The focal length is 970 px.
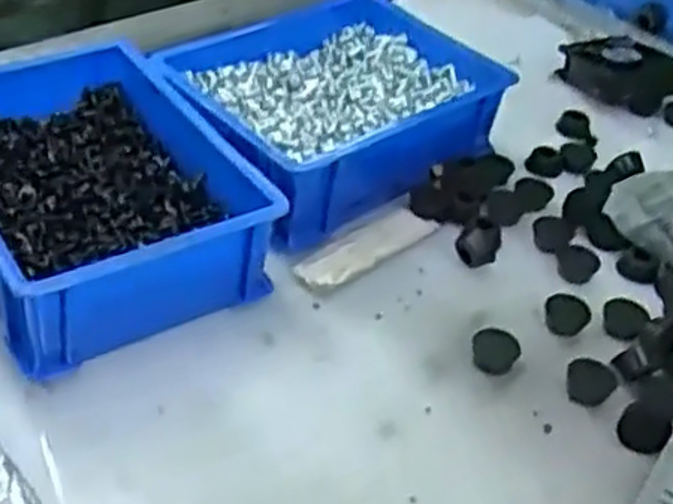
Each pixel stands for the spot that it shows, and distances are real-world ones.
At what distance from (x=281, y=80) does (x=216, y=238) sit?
195 millimetres

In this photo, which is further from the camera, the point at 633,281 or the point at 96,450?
the point at 633,281

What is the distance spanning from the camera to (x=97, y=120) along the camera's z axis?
1.903 ft

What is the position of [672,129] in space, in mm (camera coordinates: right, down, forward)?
(245, -90, 715)

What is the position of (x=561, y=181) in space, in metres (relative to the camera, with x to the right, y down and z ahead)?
(0.147, -0.046, 0.640)

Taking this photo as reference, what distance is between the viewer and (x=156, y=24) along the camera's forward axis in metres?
0.81

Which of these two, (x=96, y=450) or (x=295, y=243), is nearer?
(x=96, y=450)

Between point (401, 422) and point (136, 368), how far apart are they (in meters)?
0.13

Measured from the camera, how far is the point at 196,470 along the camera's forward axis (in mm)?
434

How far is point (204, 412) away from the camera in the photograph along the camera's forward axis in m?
0.46

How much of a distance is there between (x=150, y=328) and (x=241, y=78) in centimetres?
19.3

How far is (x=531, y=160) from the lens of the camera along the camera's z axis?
0.65 m

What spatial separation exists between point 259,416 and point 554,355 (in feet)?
0.53

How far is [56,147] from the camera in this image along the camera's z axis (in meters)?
0.57

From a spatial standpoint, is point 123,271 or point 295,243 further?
point 295,243

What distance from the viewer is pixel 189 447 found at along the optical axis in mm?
443

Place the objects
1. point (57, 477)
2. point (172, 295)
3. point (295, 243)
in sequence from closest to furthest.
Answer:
1. point (57, 477)
2. point (172, 295)
3. point (295, 243)

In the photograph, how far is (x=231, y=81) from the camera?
60.5cm

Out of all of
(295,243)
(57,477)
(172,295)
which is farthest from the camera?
(295,243)

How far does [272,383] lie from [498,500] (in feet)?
0.39

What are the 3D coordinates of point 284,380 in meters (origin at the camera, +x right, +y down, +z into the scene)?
(-0.026, 0.064, 0.481)

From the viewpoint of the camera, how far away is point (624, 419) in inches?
19.00

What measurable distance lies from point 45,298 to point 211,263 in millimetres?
85
